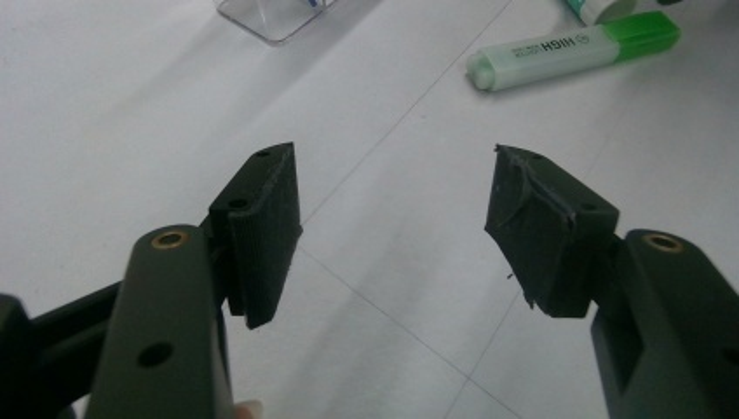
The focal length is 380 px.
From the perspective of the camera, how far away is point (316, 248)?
167 mm

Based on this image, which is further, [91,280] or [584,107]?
[584,107]

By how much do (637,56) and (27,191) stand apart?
0.33 metres

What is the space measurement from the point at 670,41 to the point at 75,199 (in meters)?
0.32

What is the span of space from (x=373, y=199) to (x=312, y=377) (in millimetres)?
80

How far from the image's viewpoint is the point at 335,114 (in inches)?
7.90

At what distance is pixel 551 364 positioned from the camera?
144 mm

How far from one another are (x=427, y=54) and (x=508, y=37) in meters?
0.05

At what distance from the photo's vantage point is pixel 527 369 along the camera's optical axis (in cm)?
14.4

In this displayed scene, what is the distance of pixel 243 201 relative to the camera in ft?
0.27

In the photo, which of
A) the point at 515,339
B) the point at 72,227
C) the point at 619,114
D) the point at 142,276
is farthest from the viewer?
the point at 619,114

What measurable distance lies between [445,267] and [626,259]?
9.2 centimetres

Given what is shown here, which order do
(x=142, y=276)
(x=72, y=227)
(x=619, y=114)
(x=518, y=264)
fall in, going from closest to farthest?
(x=142, y=276)
(x=518, y=264)
(x=72, y=227)
(x=619, y=114)

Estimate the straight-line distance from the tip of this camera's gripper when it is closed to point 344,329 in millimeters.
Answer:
70

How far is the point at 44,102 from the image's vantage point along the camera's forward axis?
0.21m

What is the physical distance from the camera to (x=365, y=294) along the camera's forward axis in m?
0.16

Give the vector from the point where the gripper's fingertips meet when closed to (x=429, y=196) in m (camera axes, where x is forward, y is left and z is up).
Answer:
(0.070, -0.023, 0.002)

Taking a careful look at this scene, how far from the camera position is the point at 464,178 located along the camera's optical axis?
0.598 feet

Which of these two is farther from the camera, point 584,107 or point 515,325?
point 584,107

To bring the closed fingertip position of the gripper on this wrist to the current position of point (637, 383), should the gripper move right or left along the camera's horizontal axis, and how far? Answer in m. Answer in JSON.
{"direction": "right", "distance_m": 0.040}

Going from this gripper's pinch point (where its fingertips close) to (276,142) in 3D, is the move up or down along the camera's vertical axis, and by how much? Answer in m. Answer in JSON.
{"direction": "up", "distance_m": 0.030}

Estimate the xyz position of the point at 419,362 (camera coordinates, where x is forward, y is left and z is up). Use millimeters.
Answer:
(145, -19, -59)

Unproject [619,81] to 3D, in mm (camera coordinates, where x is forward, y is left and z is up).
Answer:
(210, -140, 72)

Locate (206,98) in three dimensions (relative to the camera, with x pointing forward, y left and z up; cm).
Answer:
(20.7, 9.0, 6.1)

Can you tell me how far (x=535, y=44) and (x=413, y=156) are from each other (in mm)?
93

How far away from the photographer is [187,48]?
0.23 metres

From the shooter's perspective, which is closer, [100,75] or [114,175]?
[114,175]
